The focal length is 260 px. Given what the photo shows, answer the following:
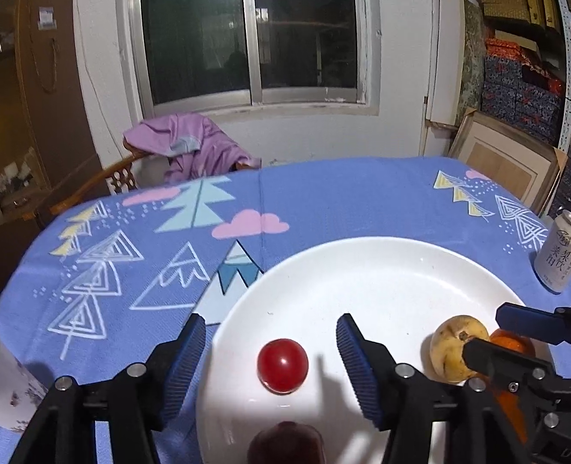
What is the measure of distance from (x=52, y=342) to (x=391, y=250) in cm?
33.3

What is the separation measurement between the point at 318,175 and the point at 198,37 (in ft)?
3.600

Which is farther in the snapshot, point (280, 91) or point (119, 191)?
point (280, 91)

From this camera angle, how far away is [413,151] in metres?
1.293

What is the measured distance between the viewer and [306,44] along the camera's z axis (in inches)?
40.93

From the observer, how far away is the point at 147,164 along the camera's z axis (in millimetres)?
1076

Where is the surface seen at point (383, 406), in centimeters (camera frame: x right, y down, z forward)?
(2.9, 4.9, 5.9)

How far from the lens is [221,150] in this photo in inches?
31.37

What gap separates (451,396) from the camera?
57mm

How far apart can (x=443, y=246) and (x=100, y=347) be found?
36.4 cm

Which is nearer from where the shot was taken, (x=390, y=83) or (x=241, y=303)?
(x=241, y=303)

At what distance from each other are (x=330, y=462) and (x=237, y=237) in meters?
0.230

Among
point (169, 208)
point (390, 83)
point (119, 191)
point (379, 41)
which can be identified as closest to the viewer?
point (169, 208)

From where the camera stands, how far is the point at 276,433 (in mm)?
92

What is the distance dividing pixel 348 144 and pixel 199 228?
43.63 inches

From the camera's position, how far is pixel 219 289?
8.86 inches

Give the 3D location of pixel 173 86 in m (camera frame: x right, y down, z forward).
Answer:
(-0.529, -0.724, 1.065)

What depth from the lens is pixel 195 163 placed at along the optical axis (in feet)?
2.754

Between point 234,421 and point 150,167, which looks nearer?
point 234,421

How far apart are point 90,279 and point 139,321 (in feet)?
0.342

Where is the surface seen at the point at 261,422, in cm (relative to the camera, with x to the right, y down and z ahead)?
(-1.2, 10.9, 12.2)

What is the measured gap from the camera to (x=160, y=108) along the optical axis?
1098 millimetres

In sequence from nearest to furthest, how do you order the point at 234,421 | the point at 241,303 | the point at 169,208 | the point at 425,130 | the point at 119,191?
the point at 234,421 < the point at 241,303 < the point at 169,208 < the point at 119,191 < the point at 425,130
